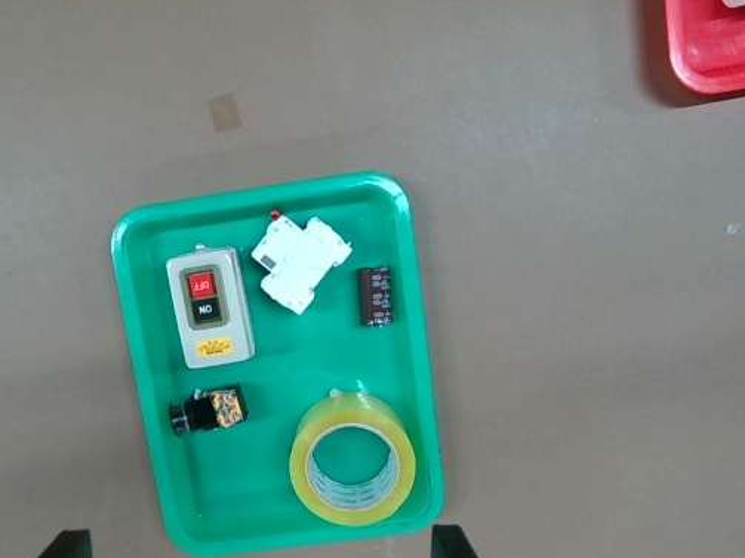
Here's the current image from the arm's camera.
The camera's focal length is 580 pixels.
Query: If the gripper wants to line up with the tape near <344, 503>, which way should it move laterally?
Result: right
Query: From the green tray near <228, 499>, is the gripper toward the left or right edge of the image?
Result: right
